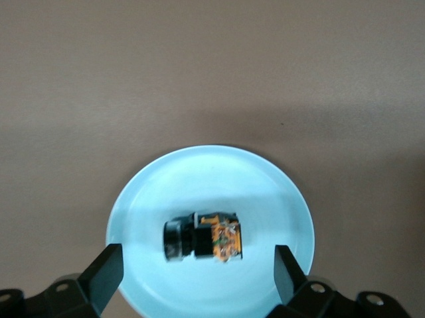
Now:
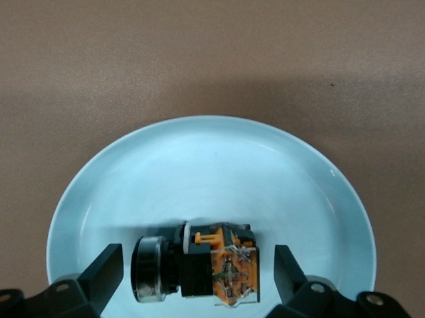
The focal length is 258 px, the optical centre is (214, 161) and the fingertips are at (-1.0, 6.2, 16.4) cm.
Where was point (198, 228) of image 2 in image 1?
[203, 215]
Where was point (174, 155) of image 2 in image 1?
[186, 169]
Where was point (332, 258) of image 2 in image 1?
[289, 232]
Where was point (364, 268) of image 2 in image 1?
[308, 238]
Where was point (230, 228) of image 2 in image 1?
[223, 215]
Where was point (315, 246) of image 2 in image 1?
[278, 225]
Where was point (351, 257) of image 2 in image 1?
[301, 233]
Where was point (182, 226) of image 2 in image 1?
[193, 213]
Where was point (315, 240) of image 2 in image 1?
[278, 221]
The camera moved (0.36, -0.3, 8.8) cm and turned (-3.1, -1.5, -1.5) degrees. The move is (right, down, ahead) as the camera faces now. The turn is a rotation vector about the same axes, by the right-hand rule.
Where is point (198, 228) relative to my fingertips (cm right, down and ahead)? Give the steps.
In image 1: (203, 215)
Lens distortion: small
Without the rotation = (203, 215) rotated by (3.1, 1.5, 1.5) degrees = (209, 200)
Shift in y = 200 - 228 = -28 px
Pixels from centre = 200 - 161 = 39 px
Depth = (focal length × move down - pixels from centre × move ahead) / shift = (258 × (-0.3) - 39 × 8.8) / (-28) = (-77.4 - 343.2) / (-28) = -420.6 / (-28) = 15.0 cm
Right of the camera = (x - centre x) × depth / focal length = (198 - 214) × 15.0 / 258 = -0.9 cm
Down from the camera = (y - centre y) × depth / focal length = (228 - 161) × 15.0 / 258 = 3.9 cm
Offset = (right, down, depth) - fingertips = (-0.9, 3.9, 15.0) - (-1.0, 6.2, 16.4) = (0.1, -2.3, -1.4) cm
Is that point where the fingertips would close? no
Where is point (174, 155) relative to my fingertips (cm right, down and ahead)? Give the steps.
In image 1: (186, 169)
Lens distortion: small
Without the rotation = (186, 169) rotated by (3.1, 1.5, 1.5) degrees = (193, 154)
Shift in x = 193 - 174 = 19 px
Pixels from centre = 193 - 214 = -21 px
Depth = (focal length × move right - pixels from centre × move ahead) / shift = (258 × 0.36 - (-21) × 8.8) / 19 = (92.88 - (-184.8)) / 19 = 277.68 / 19 = 14.6 cm
Right of the camera = (x - centre x) × depth / focal length = (174 - 214) × 14.6 / 258 = -2.3 cm
Down from the camera = (y - centre y) × depth / focal length = (155 - 161) × 14.6 / 258 = -0.3 cm
Offset = (right, down, depth) - fingertips = (-2.3, -0.3, 14.6) - (-1.0, 6.2, 16.4) = (-1.3, -6.5, -1.8) cm
Is that point where the fingertips would close? no
